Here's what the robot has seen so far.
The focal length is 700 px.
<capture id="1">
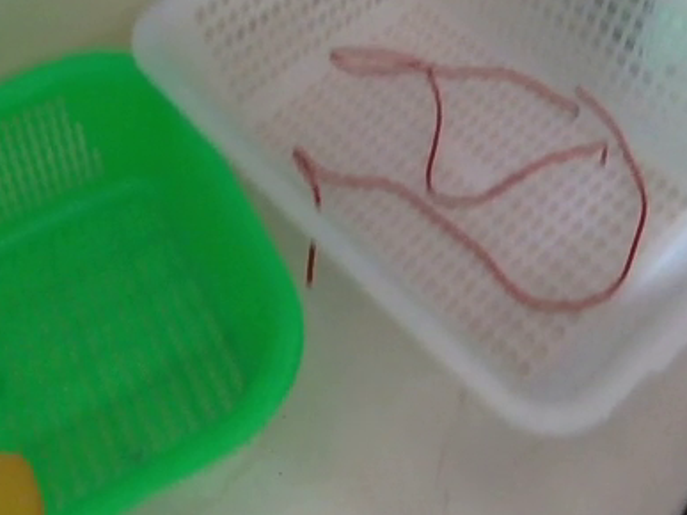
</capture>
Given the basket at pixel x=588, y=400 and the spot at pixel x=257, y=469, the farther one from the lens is the spot at pixel x=257, y=469.
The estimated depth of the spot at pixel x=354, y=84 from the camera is 50.6cm.
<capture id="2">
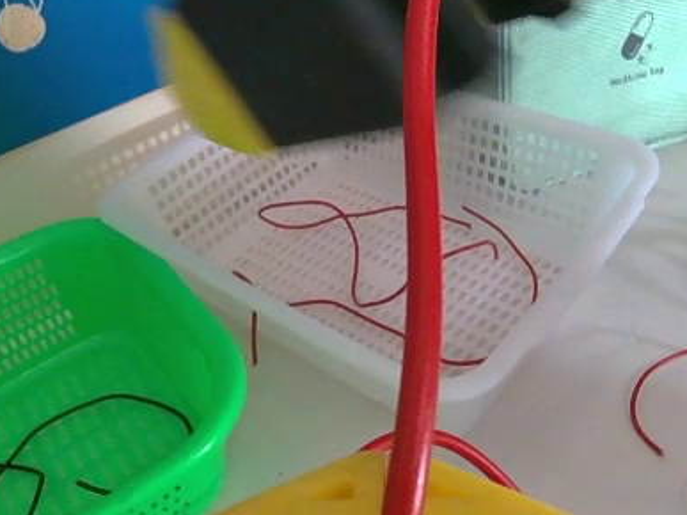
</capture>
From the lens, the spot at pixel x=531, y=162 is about 54.0cm away.
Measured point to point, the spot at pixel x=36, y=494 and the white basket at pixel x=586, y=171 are 43.7cm apart.
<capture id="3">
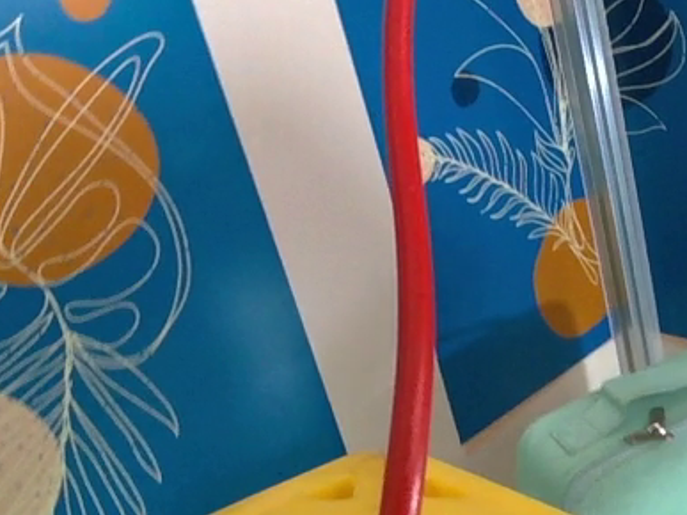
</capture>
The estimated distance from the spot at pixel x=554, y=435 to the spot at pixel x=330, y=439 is 20.9cm.
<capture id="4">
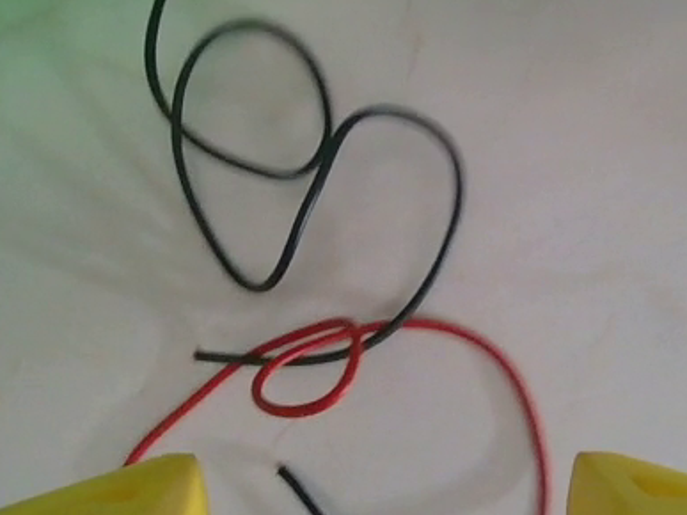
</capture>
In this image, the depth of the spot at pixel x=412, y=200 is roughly 22.7cm.
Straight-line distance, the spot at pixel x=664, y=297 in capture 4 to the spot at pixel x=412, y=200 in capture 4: 8.7cm.
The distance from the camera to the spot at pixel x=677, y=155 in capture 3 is 71.4cm.
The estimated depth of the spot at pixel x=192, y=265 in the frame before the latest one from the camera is 56.8cm.
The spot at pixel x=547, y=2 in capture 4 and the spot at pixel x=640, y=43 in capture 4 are 3.4cm apart.
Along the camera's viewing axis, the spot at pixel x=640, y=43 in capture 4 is 22.6cm out.
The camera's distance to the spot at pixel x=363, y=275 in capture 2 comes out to 56.7cm.
